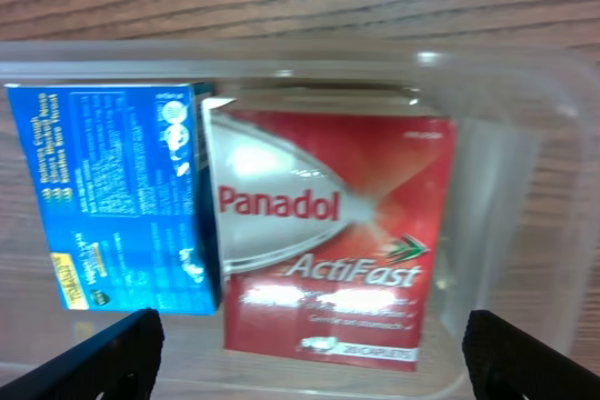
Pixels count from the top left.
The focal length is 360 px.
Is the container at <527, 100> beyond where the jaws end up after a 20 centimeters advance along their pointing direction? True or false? false
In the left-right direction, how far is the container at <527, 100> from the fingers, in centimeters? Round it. About 10 centimeters right.
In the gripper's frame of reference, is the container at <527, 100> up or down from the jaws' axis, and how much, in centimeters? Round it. Shift 4 centimeters up.
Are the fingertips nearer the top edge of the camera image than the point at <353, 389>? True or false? True.
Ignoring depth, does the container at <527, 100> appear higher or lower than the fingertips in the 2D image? The container at <527, 100> is higher in the 2D image.
